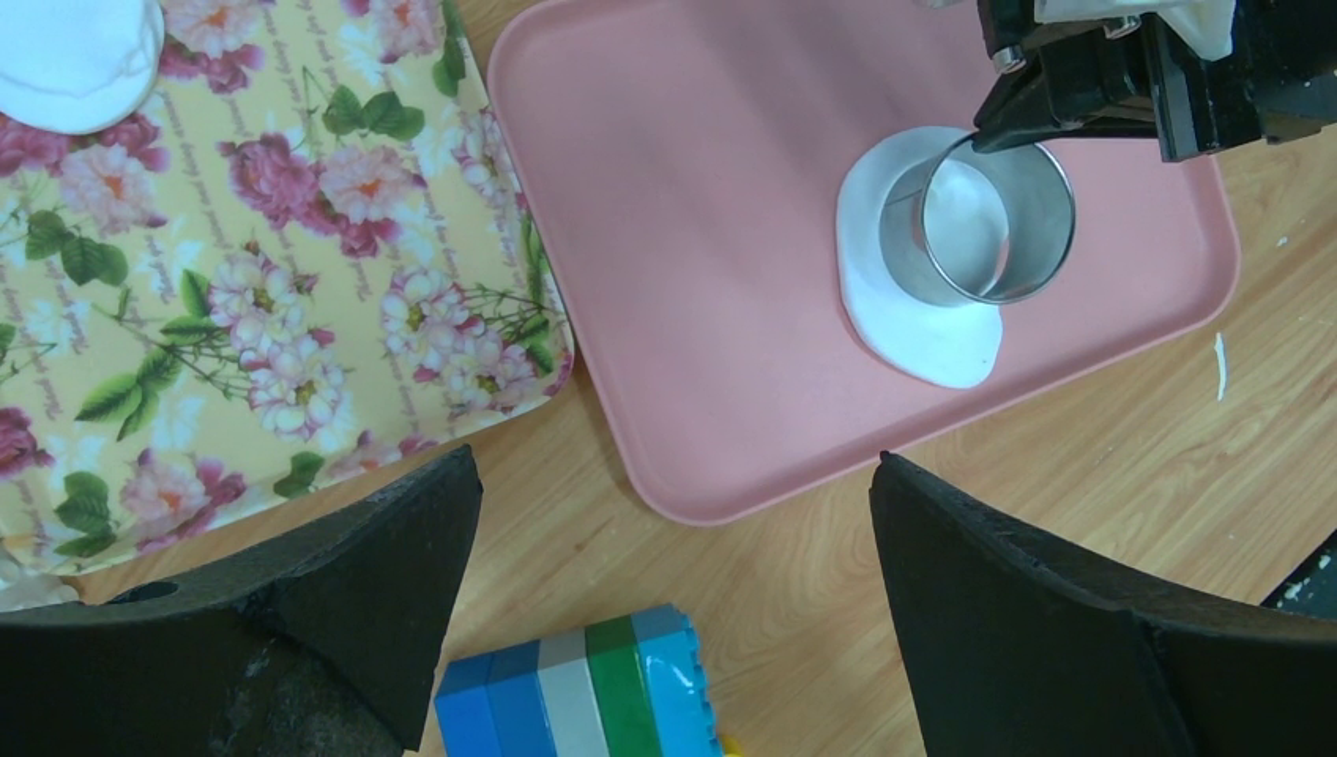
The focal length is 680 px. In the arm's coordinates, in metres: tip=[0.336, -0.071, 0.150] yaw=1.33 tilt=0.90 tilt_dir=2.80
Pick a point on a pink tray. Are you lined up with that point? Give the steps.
Pink tray: pixel (694, 111)
Going straight down, the gripper lands at: (634, 427)
Gap right in the picture ≈ 0.023 m
Gap up in the picture ≈ 0.133 m
Picture right, in the arm's axes = (cos(yaw), sin(yaw)) = (cos(1.33), sin(1.33)) = (0.238, 0.971)
Picture up, in the arm's axes = (-sin(yaw), cos(yaw)) = (-0.971, 0.238)
Move = gap right × picture right + gap up × picture up = 0.023 × (0.238, 0.971) + 0.133 × (-0.971, 0.238) = (-0.124, 0.054) m
Target = tip + move = (0.336, -0.071) + (-0.124, 0.054) = (0.212, -0.017) m
Distance to move = √((-0.124)² + 0.054²) = 0.135 m
Lined up (within 0.02 m)? 0.135 ≥ 0.02, so no
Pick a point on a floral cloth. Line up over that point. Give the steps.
Floral cloth: pixel (286, 316)
Going straight down, the gripper lands at: (634, 427)
Gap right in the picture ≈ -0.137 m
Gap up in the picture ≈ 0.043 m
Picture right, in the arm's axes = (cos(yaw), sin(yaw)) = (cos(1.33), sin(1.33)) = (0.238, 0.971)
Picture up, in the arm's axes = (-sin(yaw), cos(yaw)) = (-0.971, 0.238)
Move = gap right × picture right + gap up × picture up = -0.137 × (0.238, 0.971) + 0.043 × (-0.971, 0.238) = (-0.074, -0.123) m
Target = tip + move = (0.336, -0.071) + (-0.074, -0.123) = (0.262, -0.194) m
Distance to move = √((-0.074)² + (-0.123)²) = 0.144 m
Lined up to begin with (within 0.02 m)? 0.144 ≥ 0.02, so no
